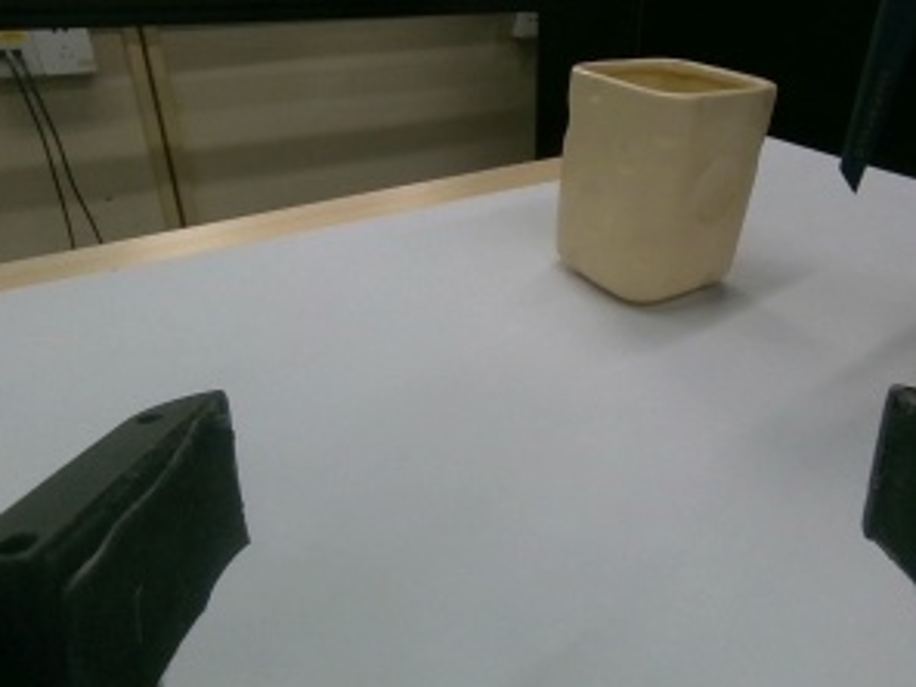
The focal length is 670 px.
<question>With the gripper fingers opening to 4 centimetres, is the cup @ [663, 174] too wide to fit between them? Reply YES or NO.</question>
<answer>YES.</answer>
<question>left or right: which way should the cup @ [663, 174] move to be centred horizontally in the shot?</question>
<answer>Left.</answer>
